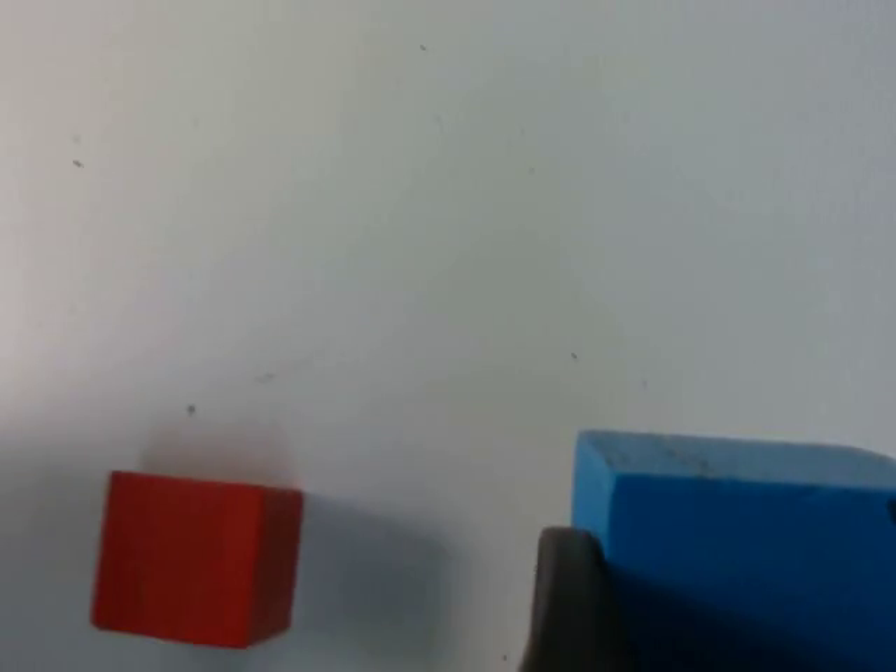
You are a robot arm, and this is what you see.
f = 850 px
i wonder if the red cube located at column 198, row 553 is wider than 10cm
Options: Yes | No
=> No
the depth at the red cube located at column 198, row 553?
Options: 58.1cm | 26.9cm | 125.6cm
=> 26.9cm
